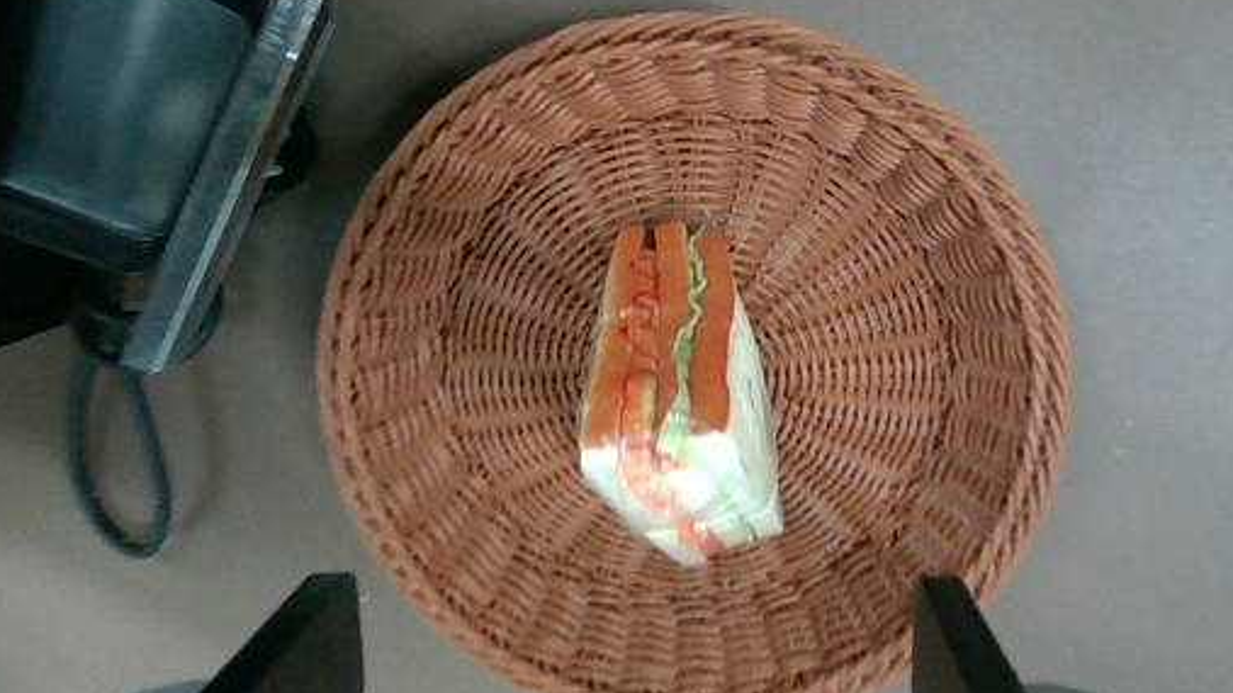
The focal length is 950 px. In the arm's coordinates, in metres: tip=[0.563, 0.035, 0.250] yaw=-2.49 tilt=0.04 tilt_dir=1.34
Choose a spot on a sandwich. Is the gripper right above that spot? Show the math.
Sandwich: at (682, 395)
Where the gripper would land: (689, 363)
Gap right in the image ~ -0.002 m
Gap up in the image ~ -0.007 m
Image right, in the arm's axes = (cos(yaw), sin(yaw)) = (cos(-2.49), sin(-2.49)) = (-0.795, -0.606)
Image up, in the arm's axes = (-sin(yaw), cos(yaw)) = (0.606, -0.795)
Move = gap right * image right + gap up * image up = -0.002 * (-0.795, -0.606) + (-0.007) * (0.606, -0.795) = (-0.003, 0.007) m
Goal = tip + move = (0.563, 0.035) + (-0.003, 0.007) = (0.560, 0.042) m
Distance to move = sqrt((-0.003)**2 + 0.007**2) = 0.008 m
Lined up (within 0.02 m)? 0.008 < 0.02, so yes
